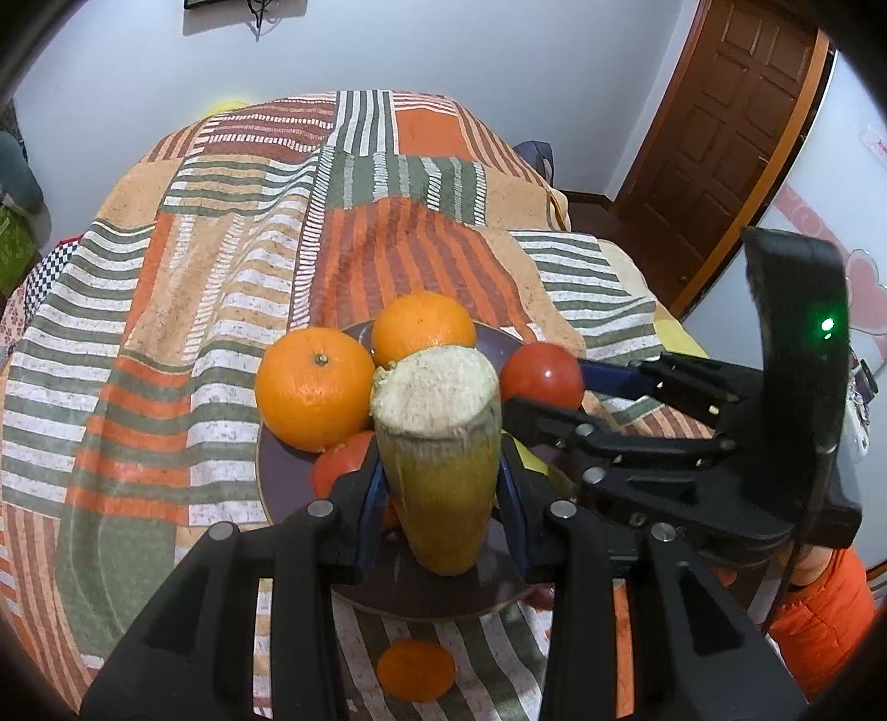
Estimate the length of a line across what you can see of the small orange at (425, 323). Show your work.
True size ~ 5.9 cm
Edge pixels: (371, 337), (467, 313)
Size in pixels = sqrt((467 - 371)**2 + (337 - 313)**2) = 99 px
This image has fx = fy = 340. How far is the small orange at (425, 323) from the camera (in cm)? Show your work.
Distance = focal length * true size / size in pixels = 340 * 5.9 / 99 = 20.3 cm
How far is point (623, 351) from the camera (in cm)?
28.2
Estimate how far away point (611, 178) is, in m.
1.817
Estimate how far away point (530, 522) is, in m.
0.075
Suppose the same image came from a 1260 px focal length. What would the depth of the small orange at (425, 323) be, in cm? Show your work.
Distance = focal length * true size / size in pixels = 1260 * 5.9 / 99 = 75.1 cm
